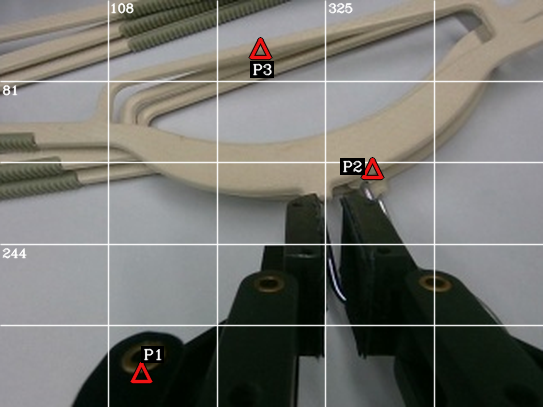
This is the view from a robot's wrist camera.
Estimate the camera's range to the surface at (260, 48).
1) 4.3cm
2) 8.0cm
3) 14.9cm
3) 14.9cm
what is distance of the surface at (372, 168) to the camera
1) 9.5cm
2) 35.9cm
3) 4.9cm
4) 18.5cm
1) 9.5cm
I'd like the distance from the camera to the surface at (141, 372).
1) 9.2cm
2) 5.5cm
2) 5.5cm
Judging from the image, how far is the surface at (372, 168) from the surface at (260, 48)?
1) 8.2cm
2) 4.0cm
1) 8.2cm
